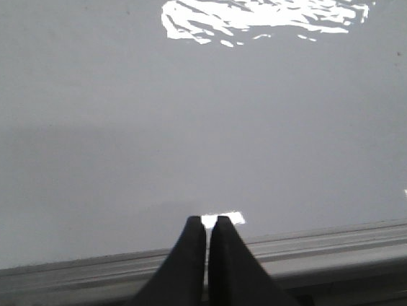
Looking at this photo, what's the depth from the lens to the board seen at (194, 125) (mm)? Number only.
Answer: 178
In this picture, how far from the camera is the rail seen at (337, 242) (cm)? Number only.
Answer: 17.2
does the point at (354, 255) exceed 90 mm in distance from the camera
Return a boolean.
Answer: true
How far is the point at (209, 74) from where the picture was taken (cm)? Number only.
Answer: 18.1
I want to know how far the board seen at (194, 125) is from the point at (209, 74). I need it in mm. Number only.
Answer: 28
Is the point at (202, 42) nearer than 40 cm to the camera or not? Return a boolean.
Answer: true
